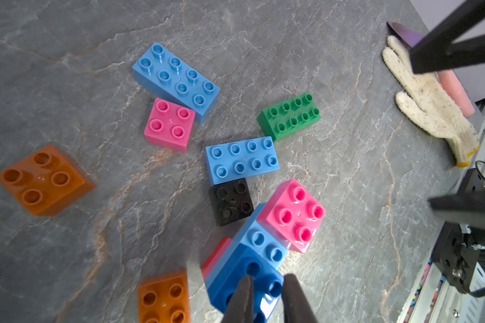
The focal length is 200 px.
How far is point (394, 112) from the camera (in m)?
0.303
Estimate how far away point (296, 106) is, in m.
0.208
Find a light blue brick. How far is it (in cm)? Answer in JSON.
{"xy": [165, 75], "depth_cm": 16.8}
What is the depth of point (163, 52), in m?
0.167
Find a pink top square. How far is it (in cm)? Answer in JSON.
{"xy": [171, 119], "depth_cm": 16.4}
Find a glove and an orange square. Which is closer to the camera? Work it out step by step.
Glove: at (432, 110), depth ≈ 32.9 cm
Orange square: at (165, 313), depth ≈ 13.7 cm
Comparison: 13.7 < 32.9
Closer to the camera: orange square
